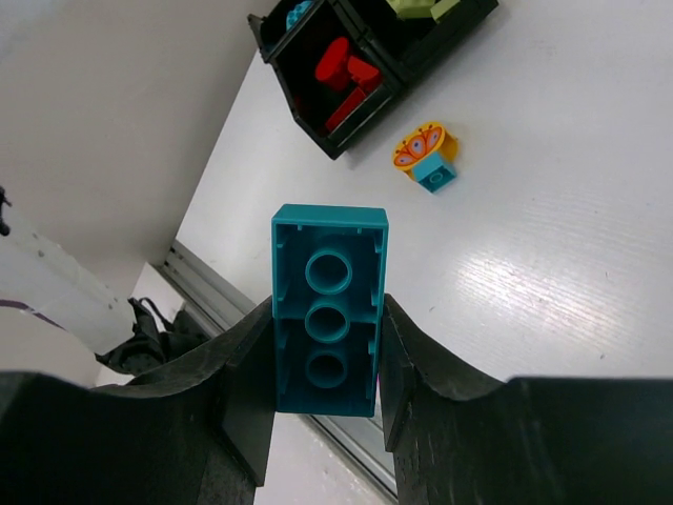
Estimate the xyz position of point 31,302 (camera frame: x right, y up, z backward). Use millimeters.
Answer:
(-315, -53, -408)

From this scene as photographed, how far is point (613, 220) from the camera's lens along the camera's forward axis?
0.318m

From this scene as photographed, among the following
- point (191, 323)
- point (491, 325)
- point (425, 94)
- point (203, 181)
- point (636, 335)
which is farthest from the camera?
point (203, 181)

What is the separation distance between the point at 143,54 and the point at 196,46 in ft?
0.313

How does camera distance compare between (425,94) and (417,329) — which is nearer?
(417,329)

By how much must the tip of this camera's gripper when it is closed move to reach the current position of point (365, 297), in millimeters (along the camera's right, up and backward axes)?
(12, 5, 26)

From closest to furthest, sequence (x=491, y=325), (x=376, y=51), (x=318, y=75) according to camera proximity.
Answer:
(x=491, y=325) → (x=376, y=51) → (x=318, y=75)

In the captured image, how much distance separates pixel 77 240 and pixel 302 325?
2.480 feet

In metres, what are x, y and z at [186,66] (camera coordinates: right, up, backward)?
(-0.291, 0.335, -0.750)

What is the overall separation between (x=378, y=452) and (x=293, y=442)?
10.6 cm

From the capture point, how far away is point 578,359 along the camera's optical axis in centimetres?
30.9

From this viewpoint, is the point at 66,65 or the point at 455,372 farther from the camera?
the point at 66,65

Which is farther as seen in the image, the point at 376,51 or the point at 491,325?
the point at 376,51

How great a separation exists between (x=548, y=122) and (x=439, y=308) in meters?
0.198

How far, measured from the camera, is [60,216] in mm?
697

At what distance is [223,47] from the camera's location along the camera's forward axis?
78.1 centimetres

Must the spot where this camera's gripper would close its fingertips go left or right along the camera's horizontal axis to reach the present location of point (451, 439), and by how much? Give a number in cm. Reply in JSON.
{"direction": "right", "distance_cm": 1.9}

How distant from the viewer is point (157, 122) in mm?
748

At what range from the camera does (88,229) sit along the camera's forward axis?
2.397ft

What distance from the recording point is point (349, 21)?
0.470 metres

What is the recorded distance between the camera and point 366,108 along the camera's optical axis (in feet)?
1.563

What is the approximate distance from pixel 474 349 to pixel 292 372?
0.892ft

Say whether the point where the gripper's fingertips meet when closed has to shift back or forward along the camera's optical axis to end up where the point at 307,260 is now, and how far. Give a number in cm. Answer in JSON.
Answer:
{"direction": "back", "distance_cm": 2.8}

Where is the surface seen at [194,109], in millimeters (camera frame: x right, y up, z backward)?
(-289, 266, -781)

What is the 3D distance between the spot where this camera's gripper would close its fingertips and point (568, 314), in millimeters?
252

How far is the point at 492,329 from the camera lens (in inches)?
14.02

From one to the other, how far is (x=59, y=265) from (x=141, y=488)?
0.448 meters
